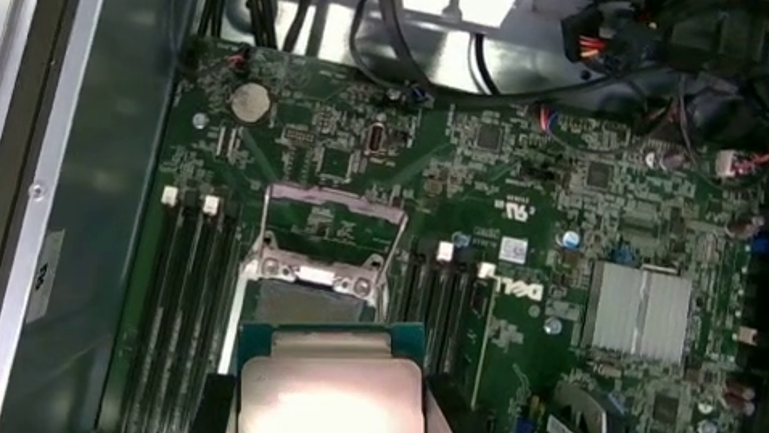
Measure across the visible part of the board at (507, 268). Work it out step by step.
True size ≈ 30.3 cm
Endpoints: (139, 238), (742, 288)
Apparent size = √((742 − 139)² + (288 − 238)²) = 605 px
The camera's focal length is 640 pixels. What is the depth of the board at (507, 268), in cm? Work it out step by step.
Depth = focal length × true size / apparent size = 640 × 30.3 / 605 = 32.1 cm
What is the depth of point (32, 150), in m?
0.177
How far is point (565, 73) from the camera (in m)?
0.341
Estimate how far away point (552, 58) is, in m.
0.342
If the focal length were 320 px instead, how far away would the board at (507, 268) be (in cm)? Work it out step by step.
Depth = focal length × true size / apparent size = 320 × 30.3 / 605 = 16.0 cm
